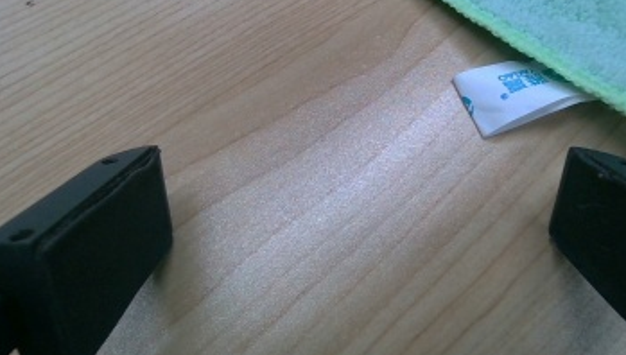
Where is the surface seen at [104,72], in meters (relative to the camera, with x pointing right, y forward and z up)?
(-0.061, 0.117, 0.031)

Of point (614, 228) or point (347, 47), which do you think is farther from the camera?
point (347, 47)

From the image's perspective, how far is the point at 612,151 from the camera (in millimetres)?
102

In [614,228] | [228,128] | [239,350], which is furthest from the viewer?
[228,128]

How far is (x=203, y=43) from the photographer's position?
0.120 meters

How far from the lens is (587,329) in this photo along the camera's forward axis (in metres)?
0.087

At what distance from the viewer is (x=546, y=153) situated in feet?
0.337

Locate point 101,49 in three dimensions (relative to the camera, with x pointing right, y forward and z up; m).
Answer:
(-0.064, 0.121, 0.039)

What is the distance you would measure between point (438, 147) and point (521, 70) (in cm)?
3.3

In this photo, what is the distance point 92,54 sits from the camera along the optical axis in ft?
0.394

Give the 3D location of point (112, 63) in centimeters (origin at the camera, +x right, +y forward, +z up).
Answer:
(-6.0, 11.9, 3.4)

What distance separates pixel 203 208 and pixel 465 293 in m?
0.068

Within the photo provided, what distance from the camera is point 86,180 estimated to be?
2.74 inches

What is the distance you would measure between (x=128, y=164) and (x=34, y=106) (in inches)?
2.43

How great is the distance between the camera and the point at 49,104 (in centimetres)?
11.4

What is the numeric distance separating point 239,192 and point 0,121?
7.2 centimetres

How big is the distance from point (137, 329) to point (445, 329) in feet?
0.231

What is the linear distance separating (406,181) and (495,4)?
0.214ft

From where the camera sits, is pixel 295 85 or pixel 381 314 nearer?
pixel 381 314

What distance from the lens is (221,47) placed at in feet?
0.391

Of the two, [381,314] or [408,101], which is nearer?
[381,314]

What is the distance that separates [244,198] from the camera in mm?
102

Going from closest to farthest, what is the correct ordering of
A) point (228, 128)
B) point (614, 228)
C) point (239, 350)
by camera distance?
1. point (614, 228)
2. point (239, 350)
3. point (228, 128)
